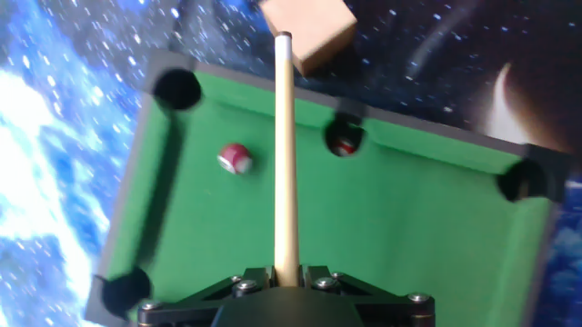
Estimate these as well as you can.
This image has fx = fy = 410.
**Question:** Tell me the distance from the viewpoint to the tan wooden cube @ 320,21. I need it in millimeters.
**Answer:** 341

**Question:** Depth comparison between the pool ball @ 235,162 and the cue @ 285,173: which is farther?
**Answer:** pool ball

**Question:** How broad is the pool ball @ 235,162? I need it in millimeters.
**Answer:** 26

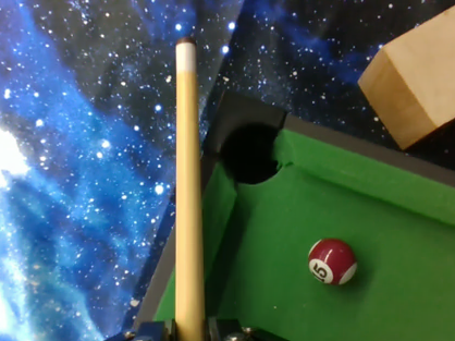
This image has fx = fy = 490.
**Question:** Tell me the distance from the viewpoint to the tan wooden cube @ 442,69. I need it in millimeters.
**Answer:** 282

**Question:** Depth comparison between the pool ball @ 331,255 and the cue @ 188,192: which is farther?
**Answer:** pool ball

